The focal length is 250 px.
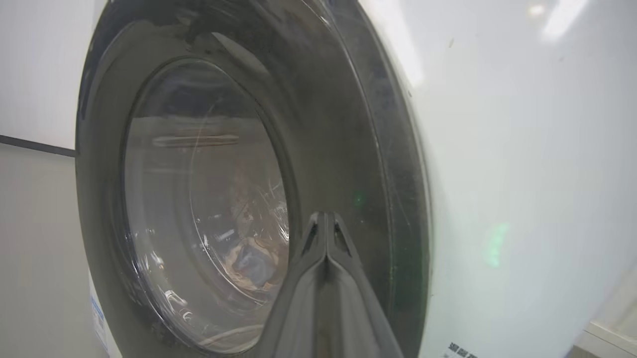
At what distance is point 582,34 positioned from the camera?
0.251 feet

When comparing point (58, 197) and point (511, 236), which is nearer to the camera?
point (511, 236)

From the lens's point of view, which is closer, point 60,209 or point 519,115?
point 519,115

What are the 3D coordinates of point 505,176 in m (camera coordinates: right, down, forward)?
(0.074, -0.001, 0.094)

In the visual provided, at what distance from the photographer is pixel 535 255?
9.2 cm

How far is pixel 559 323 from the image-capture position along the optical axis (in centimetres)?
8.9

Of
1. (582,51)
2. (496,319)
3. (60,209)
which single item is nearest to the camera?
(582,51)

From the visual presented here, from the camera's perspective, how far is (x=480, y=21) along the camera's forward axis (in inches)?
3.57

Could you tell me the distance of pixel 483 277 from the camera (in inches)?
4.07

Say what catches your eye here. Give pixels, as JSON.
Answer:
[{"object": "door", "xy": [348, 125]}]

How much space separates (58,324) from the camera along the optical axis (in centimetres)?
48.6

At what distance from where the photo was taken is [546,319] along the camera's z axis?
9.1 centimetres

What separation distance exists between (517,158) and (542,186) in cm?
1.3

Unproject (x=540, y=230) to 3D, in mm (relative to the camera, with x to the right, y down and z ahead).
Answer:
(85, 19, 90)

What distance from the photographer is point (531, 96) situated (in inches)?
3.39

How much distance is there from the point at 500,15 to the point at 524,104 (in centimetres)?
3.4
